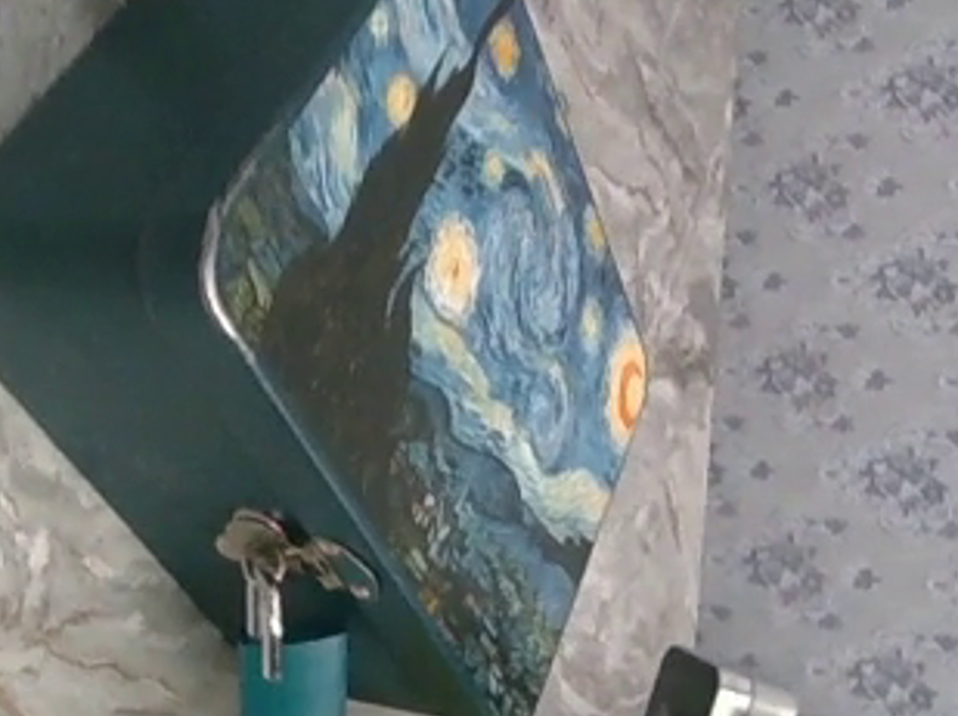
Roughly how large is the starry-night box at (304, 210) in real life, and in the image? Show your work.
True span ≈ 18.3 cm
Edge pixels: (125, 4), (595, 544)
Span in pixels = sqrt((595 - 125)^2 + (544 - 4)^2) = 716 px
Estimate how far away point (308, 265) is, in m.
0.218
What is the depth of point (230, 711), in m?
0.321
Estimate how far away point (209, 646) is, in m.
0.313
